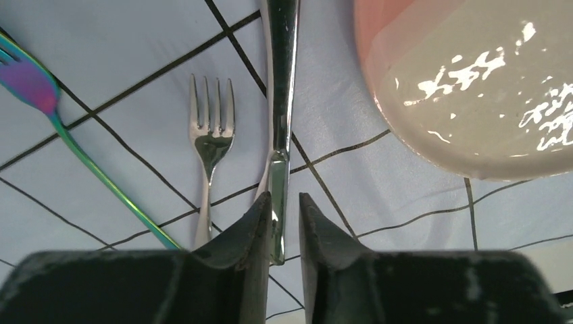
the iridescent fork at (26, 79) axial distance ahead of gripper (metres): 0.03
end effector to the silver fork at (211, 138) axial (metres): 0.03
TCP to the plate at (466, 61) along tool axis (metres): 0.03
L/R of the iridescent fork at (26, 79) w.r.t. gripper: left
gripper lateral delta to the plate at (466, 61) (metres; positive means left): -0.08
